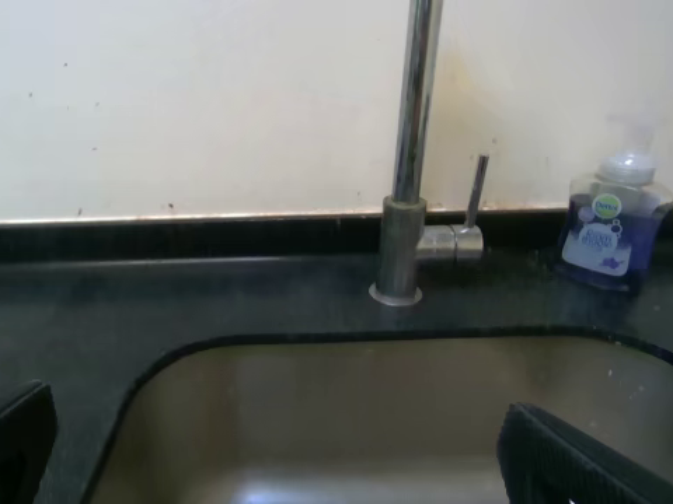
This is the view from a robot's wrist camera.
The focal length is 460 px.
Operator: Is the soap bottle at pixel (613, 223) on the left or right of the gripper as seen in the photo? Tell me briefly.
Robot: Right, I think.
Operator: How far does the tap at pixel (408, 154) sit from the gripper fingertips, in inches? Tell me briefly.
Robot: Roughly 10.9 in.
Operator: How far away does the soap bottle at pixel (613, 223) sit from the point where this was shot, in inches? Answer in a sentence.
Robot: I'd estimate 14.3 in.
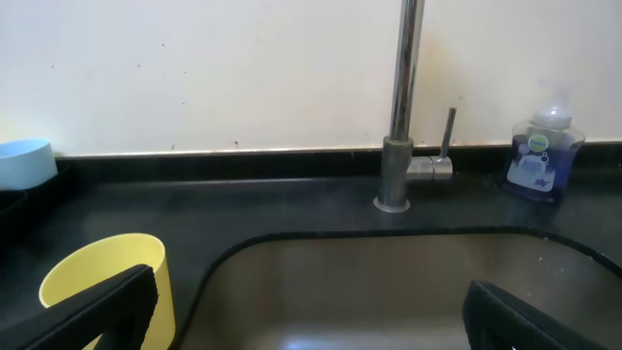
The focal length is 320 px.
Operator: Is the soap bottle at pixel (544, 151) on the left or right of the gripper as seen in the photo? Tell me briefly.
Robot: Right, I think.
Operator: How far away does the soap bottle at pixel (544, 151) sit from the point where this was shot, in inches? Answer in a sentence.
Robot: I'd estimate 14.2 in.
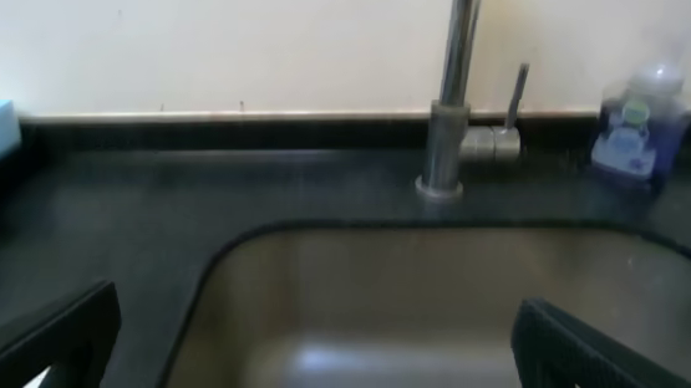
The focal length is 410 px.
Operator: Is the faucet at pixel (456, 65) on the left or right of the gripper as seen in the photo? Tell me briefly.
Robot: Right, I think.
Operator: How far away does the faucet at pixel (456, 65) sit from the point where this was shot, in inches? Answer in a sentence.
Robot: I'd estimate 13.1 in.
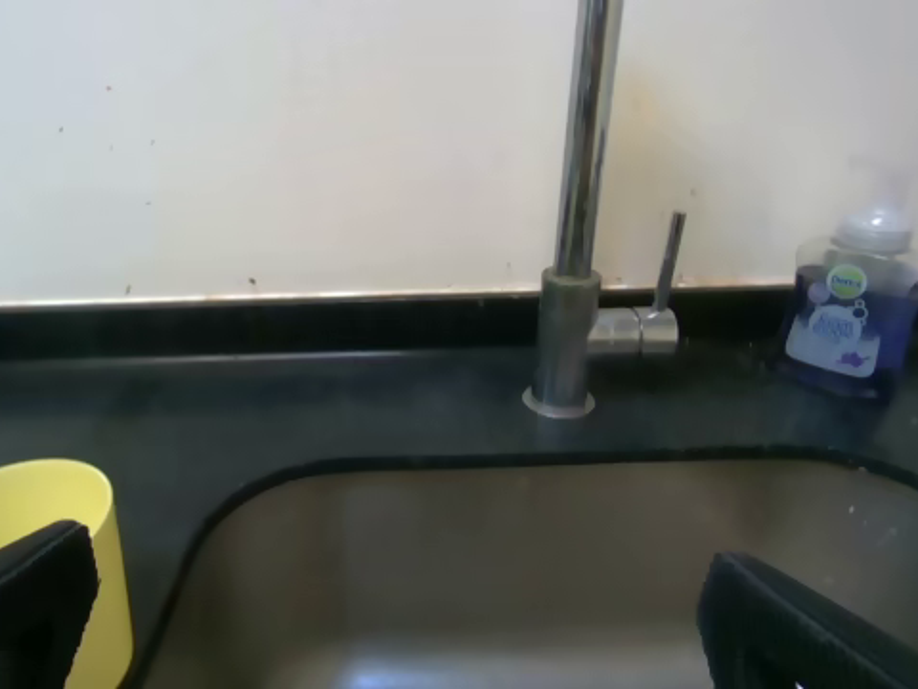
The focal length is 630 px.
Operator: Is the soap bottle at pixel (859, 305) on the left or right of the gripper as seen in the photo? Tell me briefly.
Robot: Right, I think.
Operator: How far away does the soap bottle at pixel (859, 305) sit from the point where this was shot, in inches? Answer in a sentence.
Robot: I'd estimate 14.2 in.
